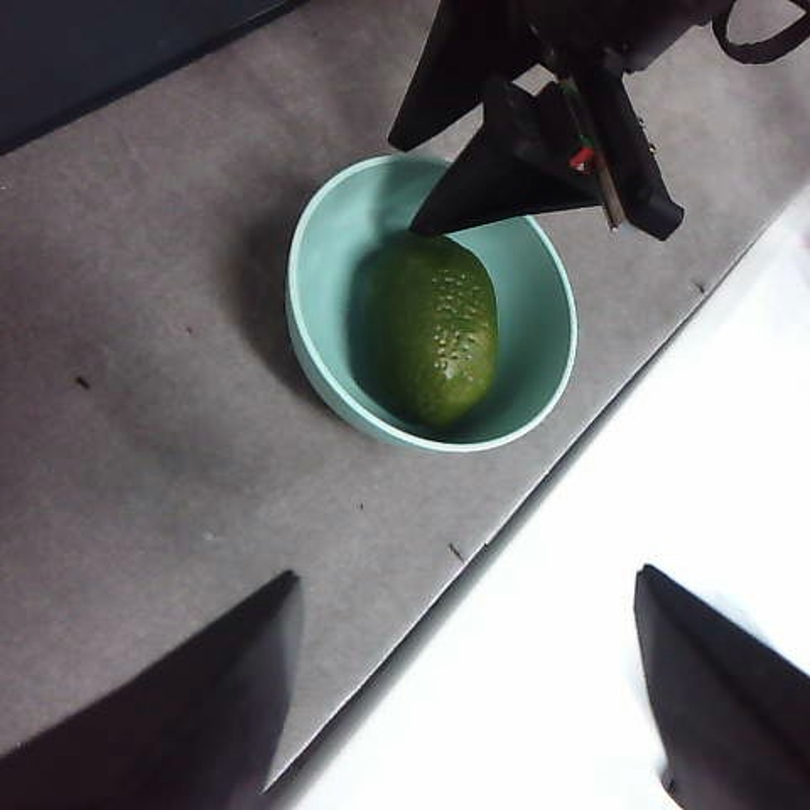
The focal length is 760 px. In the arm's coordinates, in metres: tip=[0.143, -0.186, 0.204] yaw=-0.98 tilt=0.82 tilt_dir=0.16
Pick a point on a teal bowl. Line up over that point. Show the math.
Teal bowl: at (367, 203)
Where the gripper would land: (269, 653)
Error right in the picture ≈ 0.017 m
Error up in the picture ≈ 0.173 m
Picture right, in the arm's axes = (cos(yaw), sin(yaw)) = (cos(-0.98), sin(-0.98)) = (0.557, -0.830)
Picture up, in the arm's axes = (-sin(yaw), cos(yaw)) = (0.830, 0.557)
Move = error right × picture right + error up × picture up = 0.017 × (0.557, -0.830) + 0.173 × (0.830, 0.557) = (0.153, 0.082) m
Goal = tip + move = (0.143, -0.186) + (0.153, 0.082) = (0.296, -0.104) m
Distance to move = √(0.153² + 0.082²) = 0.174 m
Lined up to begin with (within 0.02 m)? 0.174 ≥ 0.02, so no
